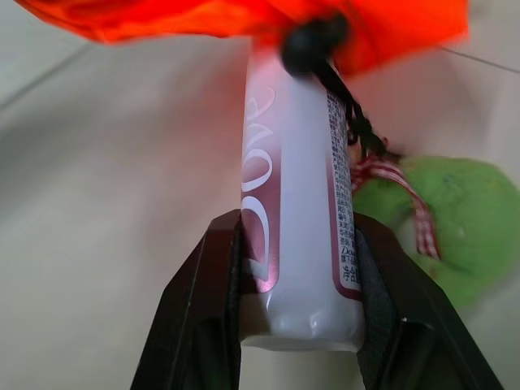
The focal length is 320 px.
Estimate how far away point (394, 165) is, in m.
0.13
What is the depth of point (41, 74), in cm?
21.3
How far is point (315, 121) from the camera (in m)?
0.09
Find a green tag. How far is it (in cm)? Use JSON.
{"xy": [464, 218], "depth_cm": 11.6}
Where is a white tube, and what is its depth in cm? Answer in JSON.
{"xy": [294, 236], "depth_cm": 7.4}
